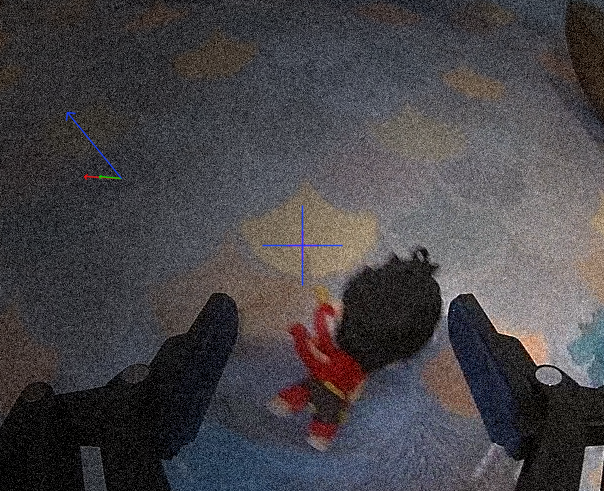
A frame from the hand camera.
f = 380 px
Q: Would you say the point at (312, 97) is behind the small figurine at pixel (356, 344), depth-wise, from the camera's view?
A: Yes.
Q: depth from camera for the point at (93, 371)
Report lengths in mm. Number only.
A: 115
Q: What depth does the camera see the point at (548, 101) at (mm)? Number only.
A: 236
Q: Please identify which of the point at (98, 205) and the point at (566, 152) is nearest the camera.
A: point at (98, 205)
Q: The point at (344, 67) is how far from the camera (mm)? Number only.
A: 211
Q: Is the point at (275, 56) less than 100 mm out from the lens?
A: No.
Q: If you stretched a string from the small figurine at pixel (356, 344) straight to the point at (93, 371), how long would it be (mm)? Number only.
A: 92
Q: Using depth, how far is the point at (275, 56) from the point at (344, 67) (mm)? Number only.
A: 44
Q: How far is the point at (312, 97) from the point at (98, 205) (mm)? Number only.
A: 129
